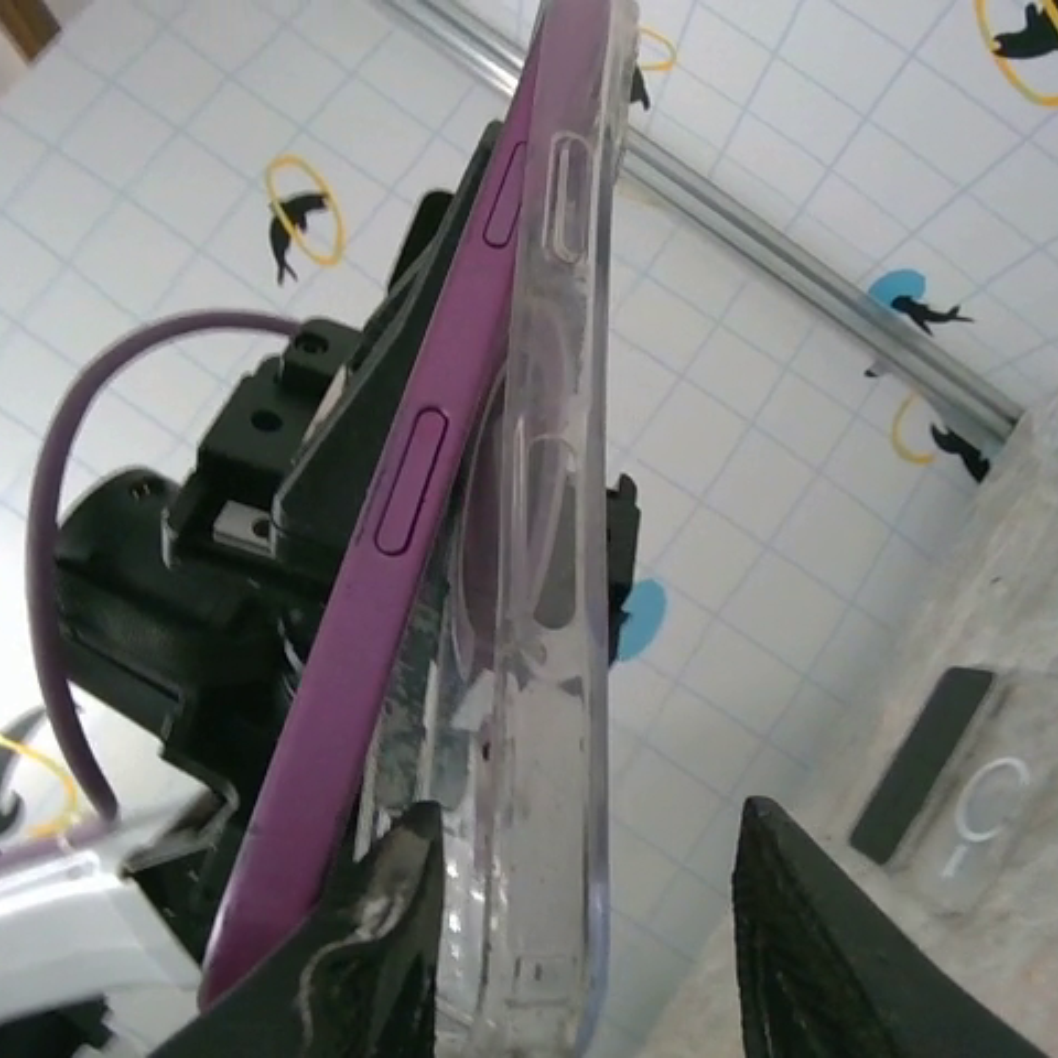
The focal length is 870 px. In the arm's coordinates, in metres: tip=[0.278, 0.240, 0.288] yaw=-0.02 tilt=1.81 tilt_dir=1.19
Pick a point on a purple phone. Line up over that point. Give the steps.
Purple phone: at (413, 508)
Going straight down, the gripper lands: right of the picture
Offset right in the picture ≈ 0.020 m, ignoring height (the point only appears left of the landing spot because of the viewpoint)
Offset up in the picture ≈ -0.003 m
Picture right, in the arm's axes = (cos(yaw), sin(yaw)) = (cos(-0.02), sin(-0.02)) = (1.000, -0.020)
Picture up, in the arm's axes = (-sin(yaw), cos(yaw)) = (0.020, 1.000)
Move = offset right × picture right + offset up × picture up = 0.020 × (1.000, -0.020) + (-0.003) × (0.020, 1.000) = (0.020, -0.003) m
New position = tip + move = (0.278, 0.240) + (0.020, -0.003) = (0.298, 0.237) m
Length of the move = √(0.020² + (-0.003)²) = 0.02022 m
Lined up before the move (within 0.02 m)? 0.02022 ≥ 0.02, so no
